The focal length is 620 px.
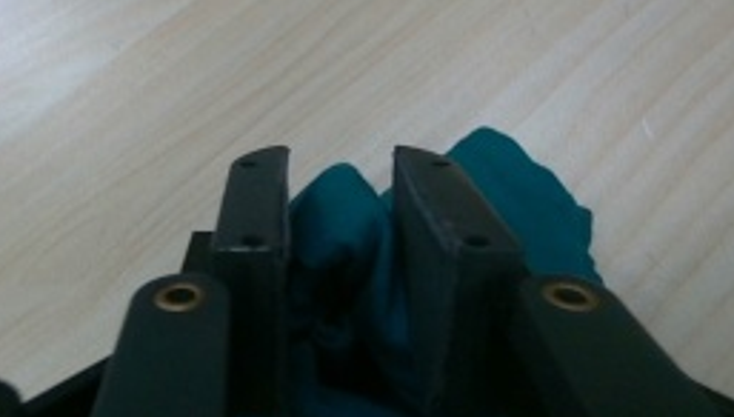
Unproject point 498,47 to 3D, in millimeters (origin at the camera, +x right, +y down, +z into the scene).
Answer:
(40, -51, 196)

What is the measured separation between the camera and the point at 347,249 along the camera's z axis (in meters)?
0.10

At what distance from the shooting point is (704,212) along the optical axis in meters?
0.17

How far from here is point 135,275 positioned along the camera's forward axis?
0.566 ft

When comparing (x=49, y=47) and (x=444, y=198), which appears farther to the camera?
(x=49, y=47)

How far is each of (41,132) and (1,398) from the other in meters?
0.16

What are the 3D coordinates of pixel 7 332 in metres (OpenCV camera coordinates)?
(-0.102, 0.036, 0.167)

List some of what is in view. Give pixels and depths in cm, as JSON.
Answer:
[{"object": "cloth", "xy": [521, 204], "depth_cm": 15.0}]

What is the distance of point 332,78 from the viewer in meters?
0.20

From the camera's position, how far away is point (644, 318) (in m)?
0.16

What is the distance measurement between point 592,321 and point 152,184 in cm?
14.5

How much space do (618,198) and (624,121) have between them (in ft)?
0.08

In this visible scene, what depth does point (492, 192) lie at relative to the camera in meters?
0.15

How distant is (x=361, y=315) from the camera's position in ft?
0.32

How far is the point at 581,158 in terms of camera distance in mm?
180

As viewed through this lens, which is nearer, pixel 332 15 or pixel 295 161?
pixel 295 161

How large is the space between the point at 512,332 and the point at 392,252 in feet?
0.10
